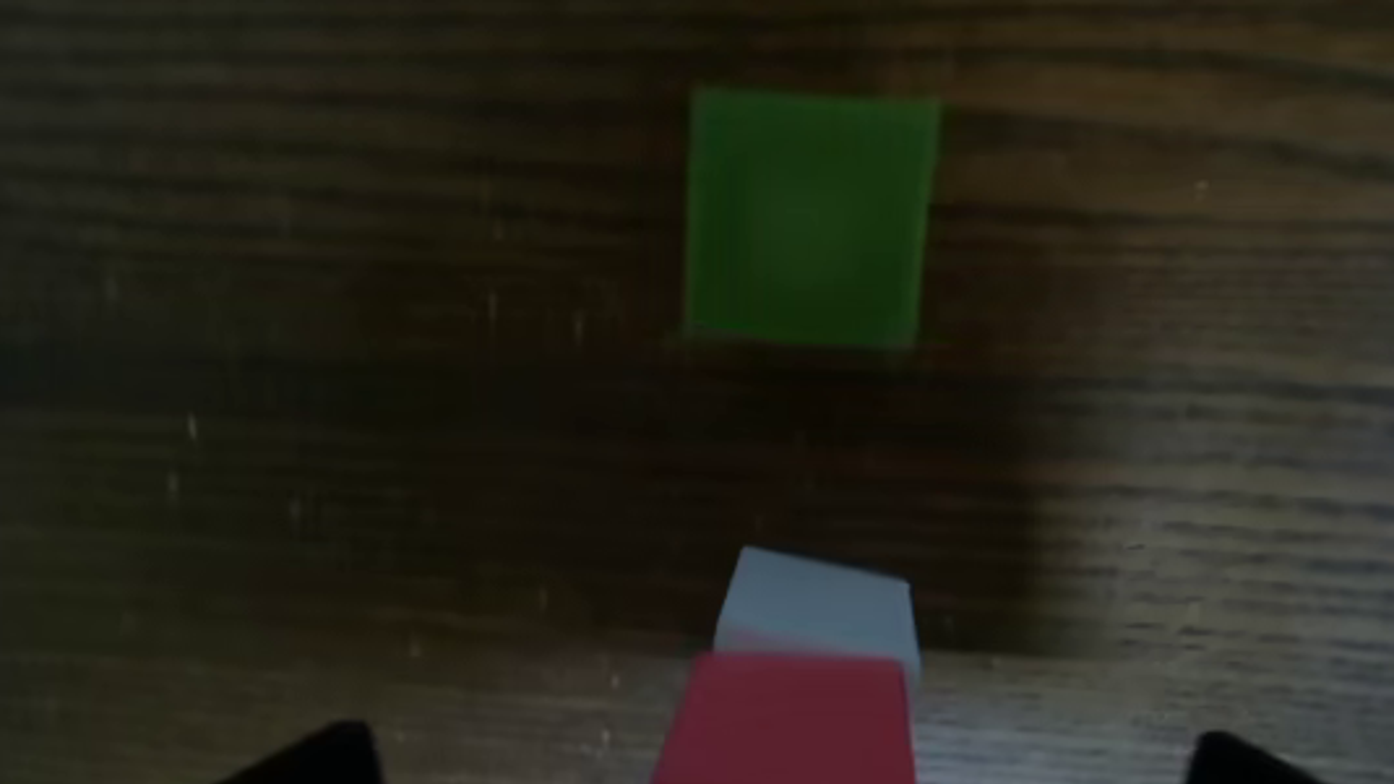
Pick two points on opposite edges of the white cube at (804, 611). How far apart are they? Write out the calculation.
Real size ≈ 2.6 cm
Endpoints: (726, 598), (916, 631)
Size in the image = sqrt((916 - 726)^2 + (631 - 598)^2) = 193 px
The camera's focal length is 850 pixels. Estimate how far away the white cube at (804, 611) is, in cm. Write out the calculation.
Distance = focal length * real size / size in the image = 850 * 2.6 / 193 = 11.5 cm
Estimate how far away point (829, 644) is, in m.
0.106
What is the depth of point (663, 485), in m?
0.127
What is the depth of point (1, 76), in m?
0.120
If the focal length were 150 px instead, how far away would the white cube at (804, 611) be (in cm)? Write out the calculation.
Distance = focal length * real size / size in the image = 150 * 2.6 / 193 = 2.0 cm
